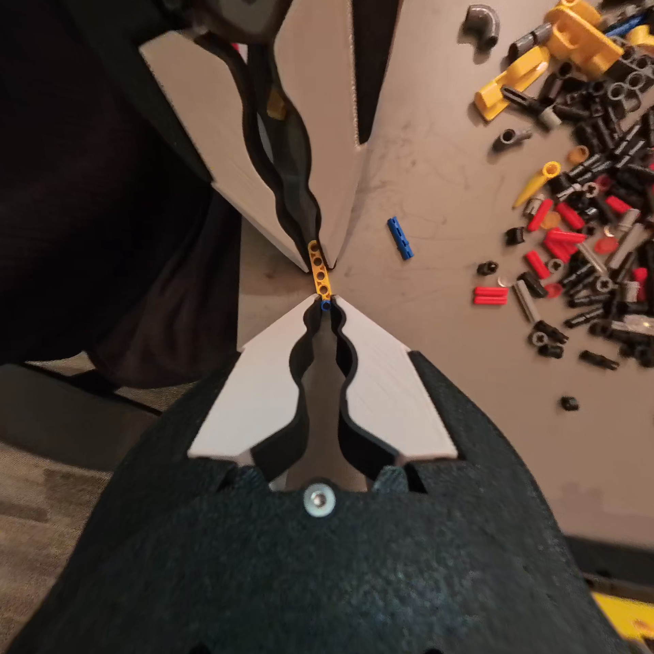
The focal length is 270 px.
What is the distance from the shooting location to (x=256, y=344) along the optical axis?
0.100m

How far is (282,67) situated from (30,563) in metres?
1.967

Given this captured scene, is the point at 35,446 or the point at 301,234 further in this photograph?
the point at 35,446

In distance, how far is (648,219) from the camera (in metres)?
0.133

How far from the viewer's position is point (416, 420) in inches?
2.84

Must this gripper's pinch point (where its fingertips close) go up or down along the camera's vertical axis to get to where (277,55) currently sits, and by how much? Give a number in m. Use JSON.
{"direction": "up", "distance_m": 0.069}

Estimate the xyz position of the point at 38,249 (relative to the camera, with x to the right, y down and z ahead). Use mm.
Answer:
(-194, -52, 185)

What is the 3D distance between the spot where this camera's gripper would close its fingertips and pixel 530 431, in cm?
13.6

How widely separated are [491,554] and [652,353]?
6.56 inches

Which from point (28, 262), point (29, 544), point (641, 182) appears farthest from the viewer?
point (29, 544)

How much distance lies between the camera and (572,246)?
0.140m

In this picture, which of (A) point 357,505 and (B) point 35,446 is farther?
(B) point 35,446

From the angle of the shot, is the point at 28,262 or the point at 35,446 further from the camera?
the point at 35,446

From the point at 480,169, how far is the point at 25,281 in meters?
0.299

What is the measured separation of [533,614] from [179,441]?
0.072 metres

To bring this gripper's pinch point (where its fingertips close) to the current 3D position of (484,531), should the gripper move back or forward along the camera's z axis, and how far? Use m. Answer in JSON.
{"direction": "back", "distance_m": 0.104}

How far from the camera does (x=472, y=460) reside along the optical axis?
63mm

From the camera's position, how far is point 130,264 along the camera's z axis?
25.6 centimetres

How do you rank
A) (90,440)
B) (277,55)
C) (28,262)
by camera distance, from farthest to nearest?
(90,440)
(28,262)
(277,55)

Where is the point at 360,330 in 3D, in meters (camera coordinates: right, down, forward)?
(0.013, 0.001, 0.108)

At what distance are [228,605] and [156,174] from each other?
0.286 metres

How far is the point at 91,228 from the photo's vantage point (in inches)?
8.05

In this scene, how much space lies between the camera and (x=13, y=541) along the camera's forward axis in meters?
1.161

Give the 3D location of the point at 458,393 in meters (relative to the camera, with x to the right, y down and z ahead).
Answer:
(0.039, 0.019, 0.080)

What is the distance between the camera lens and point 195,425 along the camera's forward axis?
0.231 feet

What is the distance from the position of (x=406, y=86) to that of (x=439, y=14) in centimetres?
3.6

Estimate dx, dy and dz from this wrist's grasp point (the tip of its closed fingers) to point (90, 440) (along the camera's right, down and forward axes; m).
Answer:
(-0.253, 0.136, 0.141)
